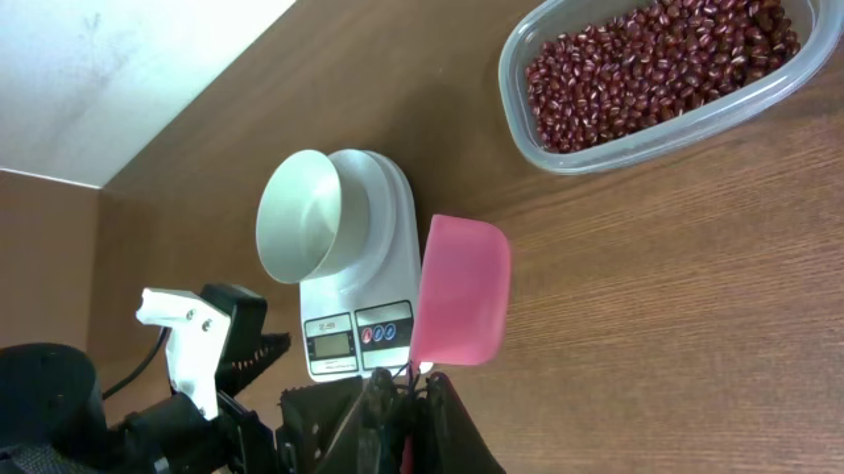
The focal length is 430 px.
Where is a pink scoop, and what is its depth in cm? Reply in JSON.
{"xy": [464, 285], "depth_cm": 10.4}
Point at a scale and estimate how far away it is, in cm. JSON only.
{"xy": [359, 302], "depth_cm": 40.0}
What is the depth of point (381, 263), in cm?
38.2
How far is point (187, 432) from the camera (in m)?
0.253
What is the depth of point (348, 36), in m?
0.516
